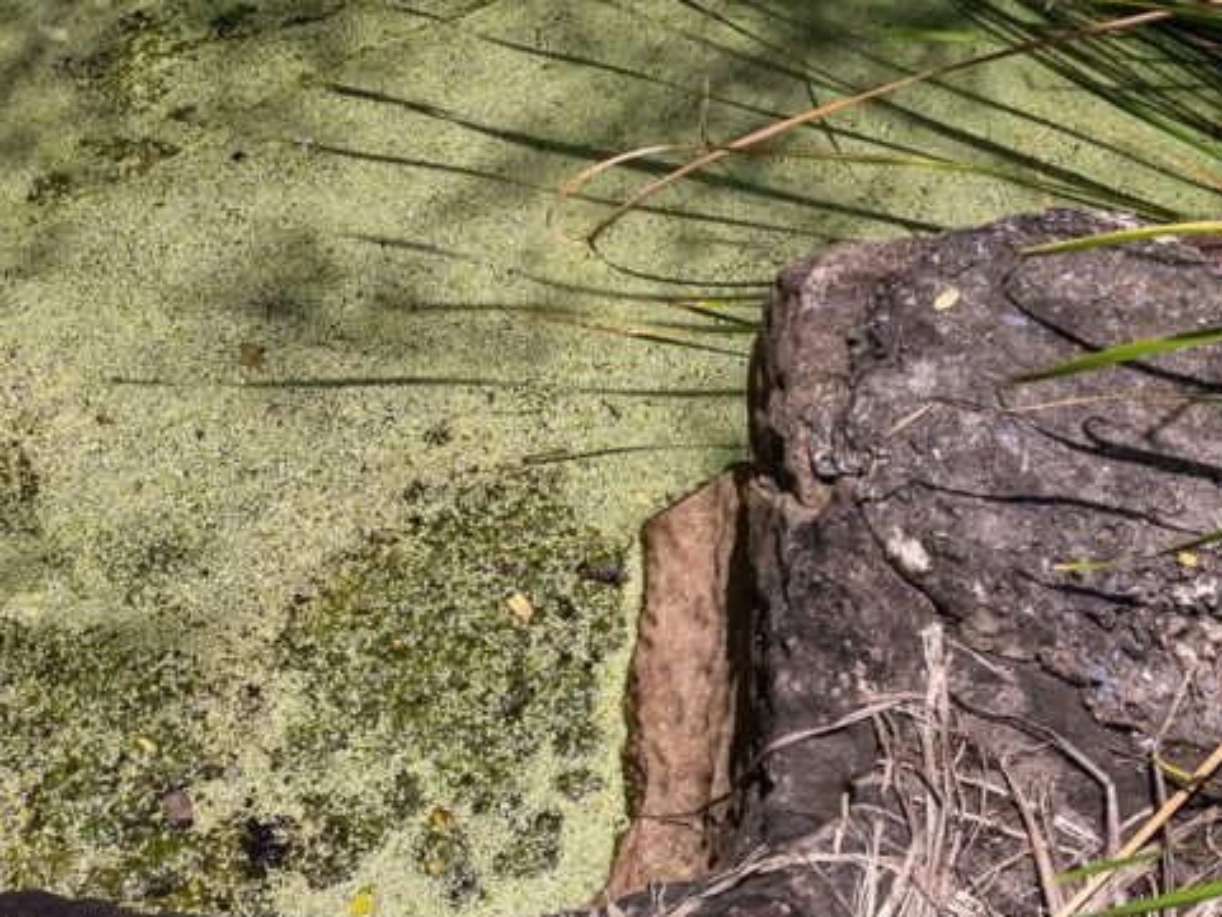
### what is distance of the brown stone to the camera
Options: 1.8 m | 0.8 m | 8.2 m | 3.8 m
1.8 m

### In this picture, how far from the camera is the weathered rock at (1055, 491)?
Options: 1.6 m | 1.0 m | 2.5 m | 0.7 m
1.6 m

